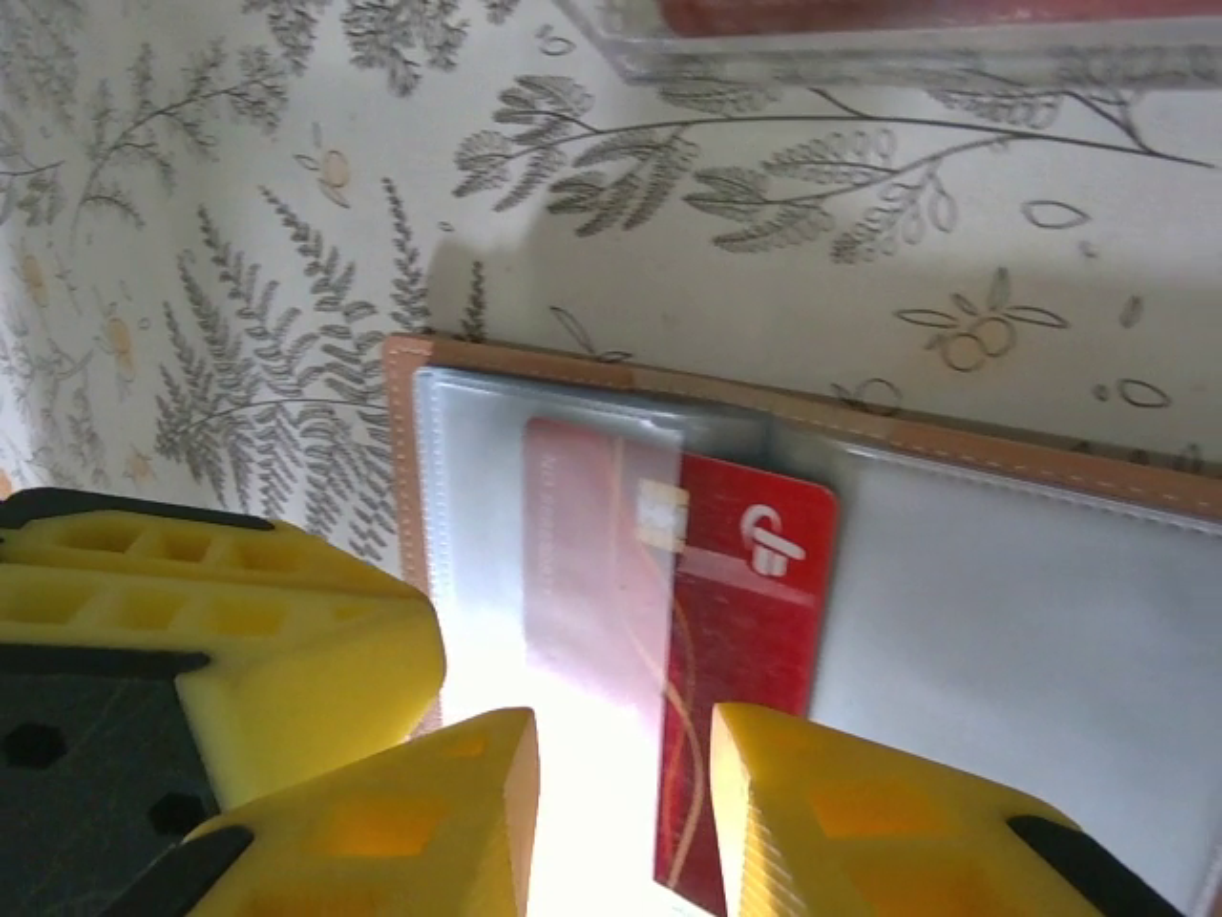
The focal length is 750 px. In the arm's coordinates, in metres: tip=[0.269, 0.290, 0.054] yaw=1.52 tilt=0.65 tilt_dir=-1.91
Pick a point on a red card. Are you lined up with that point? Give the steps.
Red card: pixel (753, 572)
Spot straight below the gripper: (727, 650)
Offset right in the image ≈ 0.004 m
Offset up in the image ≈ 0.014 m
Image right, in the arm's axes = (cos(yaw), sin(yaw)) = (cos(1.52), sin(1.52)) = (0.051, 0.999)
Image up, in the arm's axes = (-sin(yaw), cos(yaw)) = (-0.999, 0.051)
Move = offset right × image right + offset up × image up = 0.004 × (0.051, 0.999) + 0.014 × (-0.999, 0.051) = (-0.014, 0.005) m
Goal = tip + move = (0.269, 0.290) + (-0.014, 0.005) = (0.255, 0.295) m
Distance to move = √((-0.014)² + 0.005²) = 0.015 m
Lined up (within 0.02 m)? 0.015 < 0.02, so yes
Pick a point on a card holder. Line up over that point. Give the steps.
Card holder: pixel (1024, 631)
Spot straight below the gripper: (727, 650)
Offset right in the image ≈ 0.039 m
Offset up in the image ≈ 0.015 m
Image right, in the arm's axes = (cos(yaw), sin(yaw)) = (cos(1.52), sin(1.52)) = (0.051, 0.999)
Image up, in the arm's axes = (-sin(yaw), cos(yaw)) = (-0.999, 0.051)
Move = offset right × image right + offset up × image up = 0.039 × (0.051, 0.999) + 0.015 × (-0.999, 0.051) = (-0.013, 0.040) m
Goal = tip + move = (0.269, 0.290) + (-0.013, 0.040) = (0.256, 0.330) m
Distance to move = √((-0.013)² + 0.040²) = 0.042 m
Lined up before moving (within 0.02 m)? 0.042 ≥ 0.02, so no
